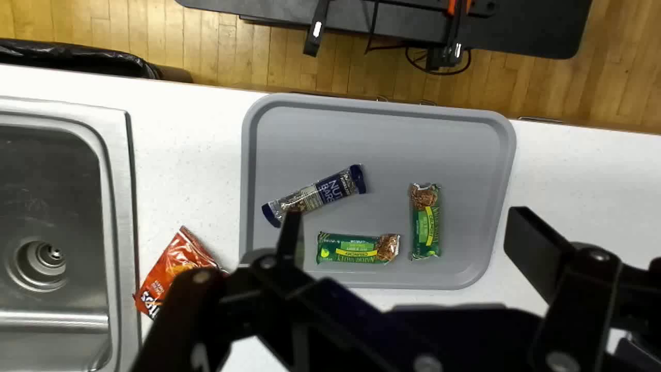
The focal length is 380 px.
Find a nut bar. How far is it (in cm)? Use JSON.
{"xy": [331, 191], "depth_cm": 56.8}
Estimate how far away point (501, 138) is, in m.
0.588
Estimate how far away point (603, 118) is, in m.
1.545
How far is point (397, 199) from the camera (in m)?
0.603
